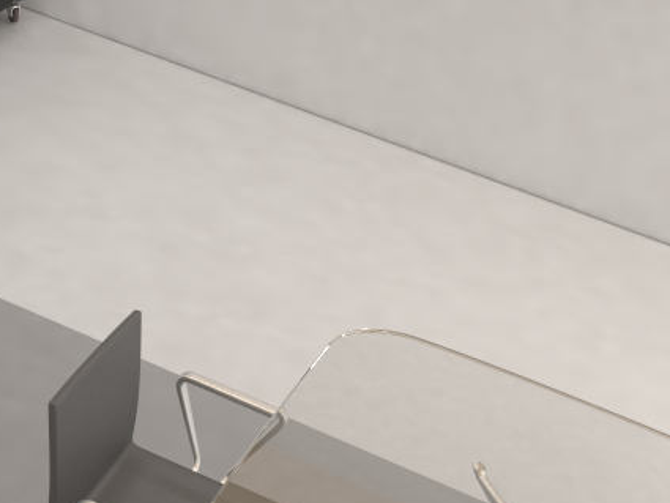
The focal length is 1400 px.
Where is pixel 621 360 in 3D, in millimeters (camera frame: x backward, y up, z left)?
(-5109, -385, -1014)

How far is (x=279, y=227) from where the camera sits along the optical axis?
5304 mm

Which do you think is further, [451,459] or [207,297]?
[207,297]

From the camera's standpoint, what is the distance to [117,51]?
627cm

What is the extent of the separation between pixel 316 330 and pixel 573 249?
4.60 feet

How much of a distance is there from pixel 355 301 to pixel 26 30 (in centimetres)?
225

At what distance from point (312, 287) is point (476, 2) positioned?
1.52 m

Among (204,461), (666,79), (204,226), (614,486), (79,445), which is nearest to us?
(79,445)

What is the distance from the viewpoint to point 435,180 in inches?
234

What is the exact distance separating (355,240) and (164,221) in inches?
29.3

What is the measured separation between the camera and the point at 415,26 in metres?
5.88

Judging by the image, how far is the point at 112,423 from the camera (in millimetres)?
3224

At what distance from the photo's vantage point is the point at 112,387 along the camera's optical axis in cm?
317

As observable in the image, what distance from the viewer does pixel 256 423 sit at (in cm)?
428

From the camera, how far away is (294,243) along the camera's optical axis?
5232mm

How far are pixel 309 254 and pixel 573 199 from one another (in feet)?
4.52

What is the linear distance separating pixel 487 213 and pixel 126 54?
70.5 inches

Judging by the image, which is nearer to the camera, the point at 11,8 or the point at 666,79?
the point at 666,79

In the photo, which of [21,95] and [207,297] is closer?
[207,297]

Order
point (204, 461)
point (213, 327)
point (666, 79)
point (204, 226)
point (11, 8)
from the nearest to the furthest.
1. point (204, 461)
2. point (213, 327)
3. point (204, 226)
4. point (666, 79)
5. point (11, 8)

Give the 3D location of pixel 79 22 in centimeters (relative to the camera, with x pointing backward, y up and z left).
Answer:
(-638, 106, 118)

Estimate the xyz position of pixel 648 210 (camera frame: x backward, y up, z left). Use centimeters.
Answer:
(-592, 17, -129)

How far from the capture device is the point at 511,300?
207 inches
